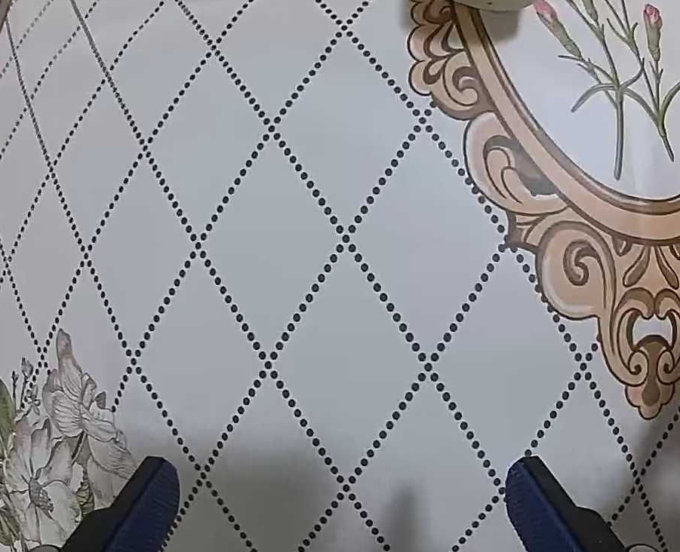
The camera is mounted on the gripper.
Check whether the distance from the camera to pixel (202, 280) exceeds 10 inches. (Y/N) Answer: N
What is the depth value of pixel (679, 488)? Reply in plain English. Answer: The distance from the camera to pixel (679, 488) is 0.159 metres.
